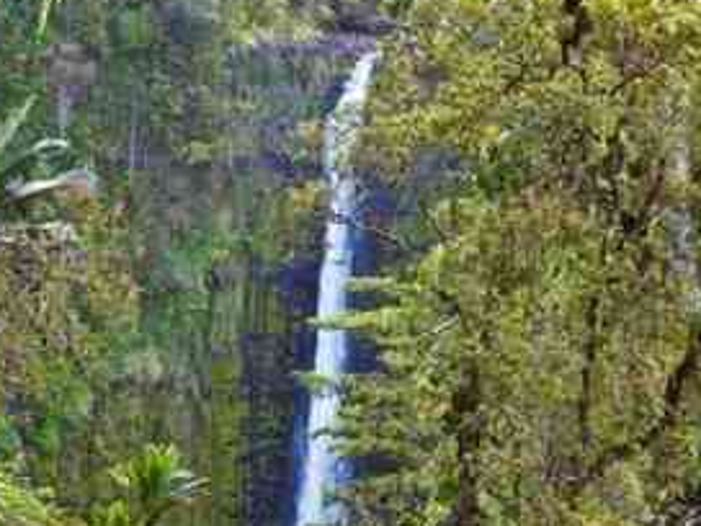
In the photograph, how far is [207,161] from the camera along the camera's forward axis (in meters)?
38.7

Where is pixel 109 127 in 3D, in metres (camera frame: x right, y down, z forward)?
(-4.89, -2.75, 38.84)

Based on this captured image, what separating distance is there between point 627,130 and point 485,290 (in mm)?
1611

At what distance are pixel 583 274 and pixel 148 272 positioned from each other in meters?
25.7

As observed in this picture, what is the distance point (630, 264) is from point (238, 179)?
2711cm

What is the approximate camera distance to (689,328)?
1236 cm

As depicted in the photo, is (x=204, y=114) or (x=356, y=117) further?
(x=204, y=114)

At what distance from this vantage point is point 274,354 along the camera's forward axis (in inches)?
1443

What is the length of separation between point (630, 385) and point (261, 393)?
24564 mm

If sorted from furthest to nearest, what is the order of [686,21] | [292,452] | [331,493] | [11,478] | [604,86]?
[292,452] > [11,478] > [331,493] > [604,86] > [686,21]

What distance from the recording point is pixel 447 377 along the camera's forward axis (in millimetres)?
14003

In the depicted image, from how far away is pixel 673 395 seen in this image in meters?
12.7

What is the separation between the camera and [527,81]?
12.3 m

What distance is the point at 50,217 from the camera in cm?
1941

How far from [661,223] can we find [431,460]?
399 centimetres

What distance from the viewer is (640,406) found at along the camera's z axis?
12.3 m

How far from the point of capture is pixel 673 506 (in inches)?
529

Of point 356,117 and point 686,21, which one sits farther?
point 356,117

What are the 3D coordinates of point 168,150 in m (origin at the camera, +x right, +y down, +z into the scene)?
(-3.68, -2.28, 38.85)

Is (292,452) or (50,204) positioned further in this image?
(292,452)

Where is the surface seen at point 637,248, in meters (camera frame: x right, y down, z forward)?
(1.82, -0.09, 12.35)

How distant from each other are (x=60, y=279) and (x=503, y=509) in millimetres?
5742

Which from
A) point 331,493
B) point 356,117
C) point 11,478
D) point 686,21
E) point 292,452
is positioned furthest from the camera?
point 292,452
